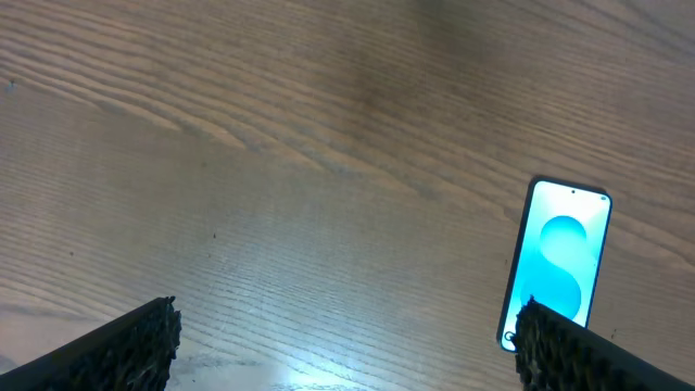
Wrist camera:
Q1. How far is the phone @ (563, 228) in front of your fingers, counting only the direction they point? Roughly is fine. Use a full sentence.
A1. Along the gripper's pointing direction, the phone @ (563, 228) lies ahead of the fingertips by 20 centimeters.

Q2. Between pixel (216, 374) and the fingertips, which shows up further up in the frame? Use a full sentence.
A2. In the frame, the fingertips appear further up.

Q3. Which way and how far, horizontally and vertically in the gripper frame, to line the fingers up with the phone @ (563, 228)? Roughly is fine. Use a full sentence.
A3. To line the gripper up with the phone @ (563, 228) in its own frame, it should move 19 centimeters right and 9 centimeters down.

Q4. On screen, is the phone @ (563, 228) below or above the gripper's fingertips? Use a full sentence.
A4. In the photo, the phone @ (563, 228) is above the gripper's fingertips.

